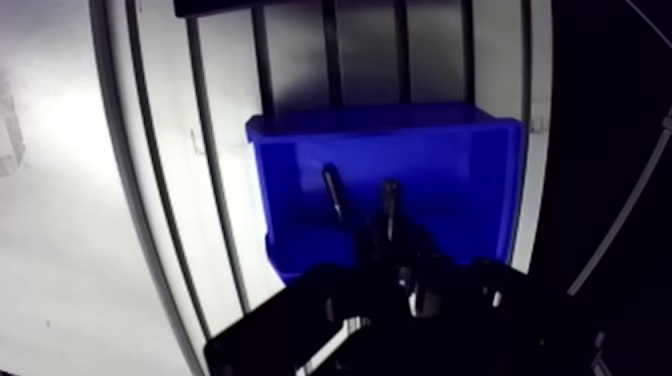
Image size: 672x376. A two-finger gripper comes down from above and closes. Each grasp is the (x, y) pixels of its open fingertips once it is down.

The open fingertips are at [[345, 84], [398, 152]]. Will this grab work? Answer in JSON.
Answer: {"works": true}

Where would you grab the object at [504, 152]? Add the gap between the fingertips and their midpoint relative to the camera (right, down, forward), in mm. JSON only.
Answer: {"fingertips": [[379, 98], [381, 141]], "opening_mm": 27, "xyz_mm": [36, -44, 231]}

